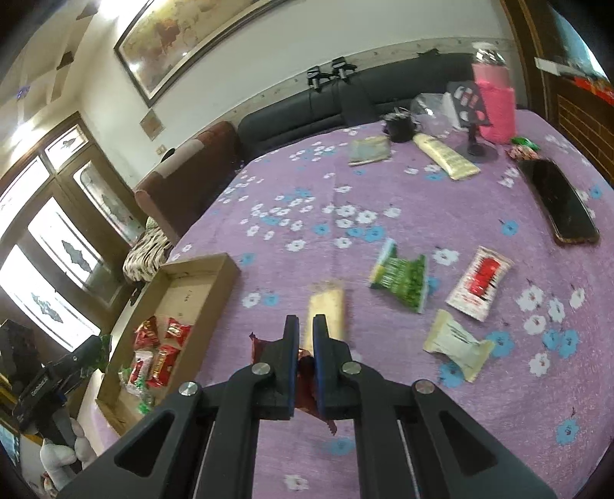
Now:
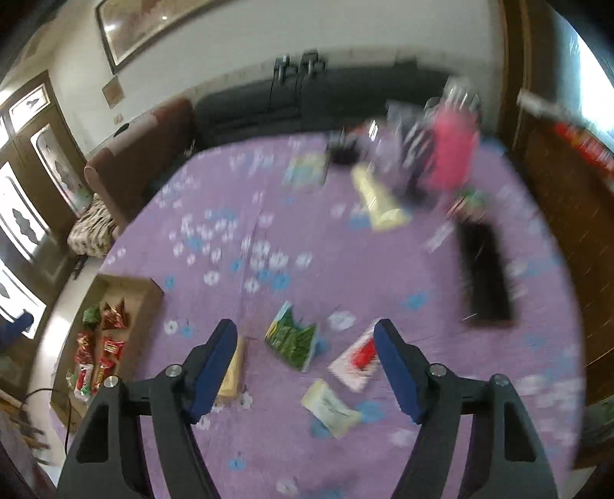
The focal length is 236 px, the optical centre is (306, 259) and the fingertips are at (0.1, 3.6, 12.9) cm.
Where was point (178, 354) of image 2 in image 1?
[261, 327]
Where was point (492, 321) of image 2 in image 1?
[579, 239]
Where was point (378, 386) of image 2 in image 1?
[501, 313]
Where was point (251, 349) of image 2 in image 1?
[353, 302]
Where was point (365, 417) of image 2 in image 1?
[496, 349]
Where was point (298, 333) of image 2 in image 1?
[410, 263]
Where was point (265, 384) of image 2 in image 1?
[376, 335]
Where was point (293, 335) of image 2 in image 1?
[405, 266]
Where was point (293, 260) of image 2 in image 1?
[382, 214]
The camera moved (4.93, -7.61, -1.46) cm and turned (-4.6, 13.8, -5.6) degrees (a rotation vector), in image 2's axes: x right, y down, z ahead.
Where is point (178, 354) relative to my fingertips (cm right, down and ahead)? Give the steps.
Same point in image 1: (261, 327)
Lens distortion: too large to triangulate
Estimated depth ≈ 25.2 cm
Right of the camera ≈ -16.4 cm
Down from the camera ≈ 12.2 cm
From the fingertips = (right, down, depth) − fingertips = (-16.4, 12.2, 25.2) − (0.1, 3.6, 12.9) = (-16.5, 8.6, 12.3) cm
Between the fingers? no
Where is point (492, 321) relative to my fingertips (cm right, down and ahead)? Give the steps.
Same point in image 1: (579, 239)
Lens distortion: too large to triangulate
Estimated depth ≈ 19.2 cm
Right of the camera ≈ 20.4 cm
Down from the camera ≈ 6.8 cm
From the fingertips = (right, down, depth) − fingertips = (20.4, 6.8, 19.2) − (0.1, 3.6, 12.9) = (20.3, 3.2, 6.3) cm
Between the fingers? no
